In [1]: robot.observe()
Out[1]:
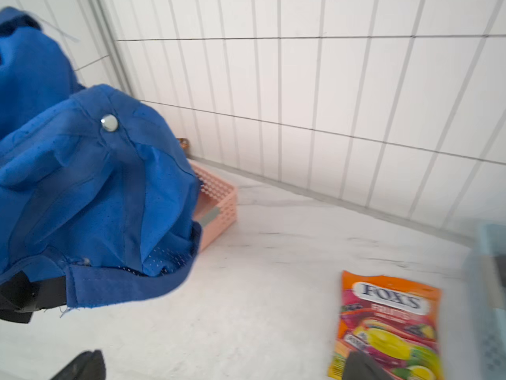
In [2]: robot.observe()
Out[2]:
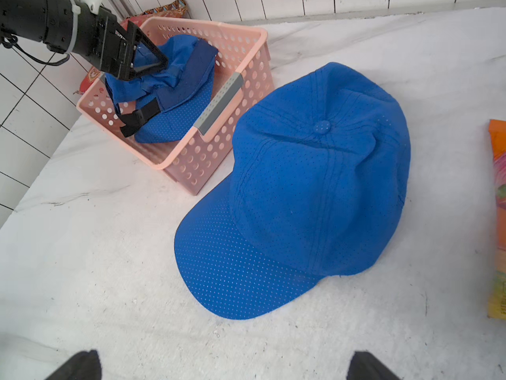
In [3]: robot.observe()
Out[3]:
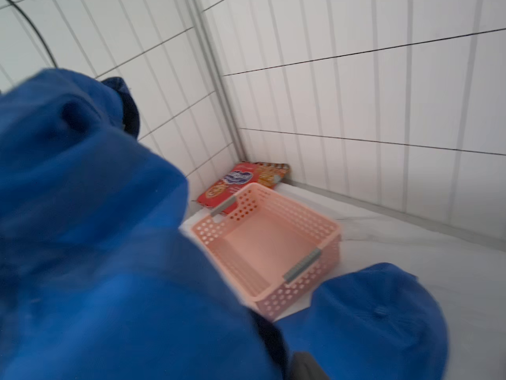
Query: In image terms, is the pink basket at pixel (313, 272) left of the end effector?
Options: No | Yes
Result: No
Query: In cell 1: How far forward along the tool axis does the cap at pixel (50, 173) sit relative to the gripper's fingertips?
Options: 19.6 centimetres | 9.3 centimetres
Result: 9.3 centimetres
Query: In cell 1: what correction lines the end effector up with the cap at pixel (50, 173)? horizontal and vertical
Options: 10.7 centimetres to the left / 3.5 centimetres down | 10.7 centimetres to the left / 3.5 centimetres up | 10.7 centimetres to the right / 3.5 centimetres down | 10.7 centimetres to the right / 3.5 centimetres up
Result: 10.7 centimetres to the left / 3.5 centimetres up
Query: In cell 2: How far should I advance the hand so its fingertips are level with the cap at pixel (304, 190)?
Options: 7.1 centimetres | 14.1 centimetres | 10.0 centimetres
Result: 14.1 centimetres
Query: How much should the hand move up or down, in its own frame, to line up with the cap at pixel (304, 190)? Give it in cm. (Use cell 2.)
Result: 0.7 centimetres up
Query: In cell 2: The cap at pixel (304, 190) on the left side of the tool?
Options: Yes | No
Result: No
